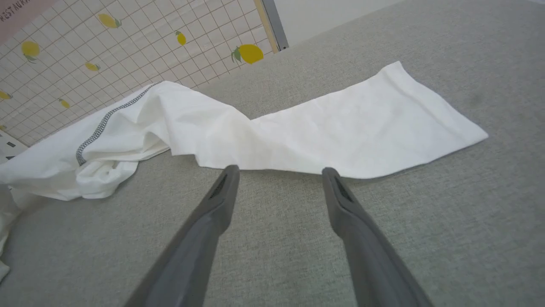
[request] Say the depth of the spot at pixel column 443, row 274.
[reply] 109 millimetres
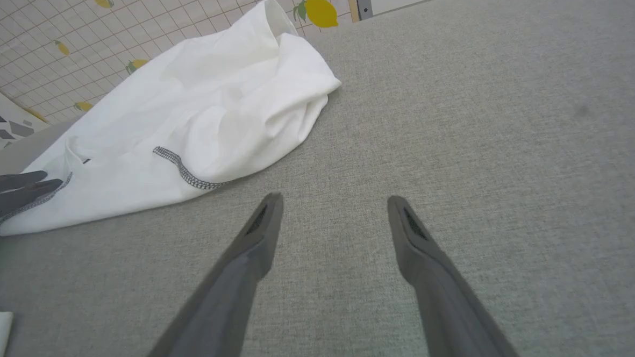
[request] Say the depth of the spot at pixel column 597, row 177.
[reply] 142 millimetres
